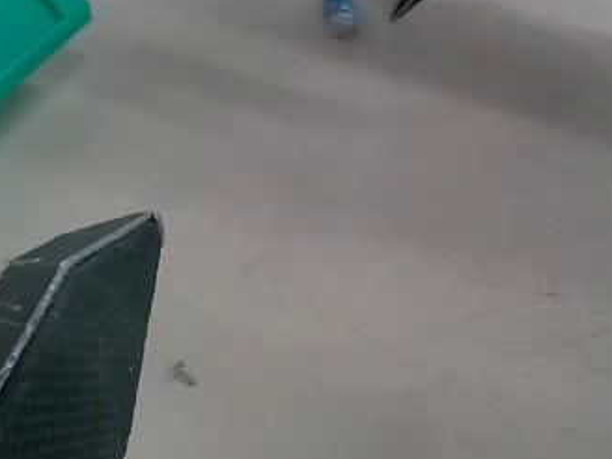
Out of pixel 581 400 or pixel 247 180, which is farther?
pixel 247 180

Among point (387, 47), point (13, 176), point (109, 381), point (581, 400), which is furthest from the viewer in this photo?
point (387, 47)

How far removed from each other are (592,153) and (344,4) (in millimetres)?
127

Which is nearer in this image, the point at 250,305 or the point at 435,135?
the point at 250,305

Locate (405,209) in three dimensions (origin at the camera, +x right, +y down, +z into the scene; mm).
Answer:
(33, -7, 244)

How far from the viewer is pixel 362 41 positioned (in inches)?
12.56

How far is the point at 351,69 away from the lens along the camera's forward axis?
302mm

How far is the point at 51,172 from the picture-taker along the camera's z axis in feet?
0.814

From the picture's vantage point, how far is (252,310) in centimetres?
21.1

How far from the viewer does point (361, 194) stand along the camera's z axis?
24.9cm

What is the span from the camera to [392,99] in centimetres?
28.9

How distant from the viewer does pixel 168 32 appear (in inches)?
12.34

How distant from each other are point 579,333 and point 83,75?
203 mm

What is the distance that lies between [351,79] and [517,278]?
0.116 m

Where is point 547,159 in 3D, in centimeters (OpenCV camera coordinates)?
(9.0, -2.6, 27.0)

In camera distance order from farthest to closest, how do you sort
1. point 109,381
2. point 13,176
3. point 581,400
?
point 13,176 > point 581,400 > point 109,381

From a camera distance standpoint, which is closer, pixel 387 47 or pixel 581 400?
pixel 581 400

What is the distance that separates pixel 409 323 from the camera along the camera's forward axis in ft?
0.689

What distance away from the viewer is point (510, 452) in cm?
18.2

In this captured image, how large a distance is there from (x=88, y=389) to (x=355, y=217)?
168 millimetres

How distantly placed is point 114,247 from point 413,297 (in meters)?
0.142

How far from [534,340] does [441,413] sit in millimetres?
38

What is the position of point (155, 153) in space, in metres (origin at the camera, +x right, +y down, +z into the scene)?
(-0.052, -0.026, 0.257)
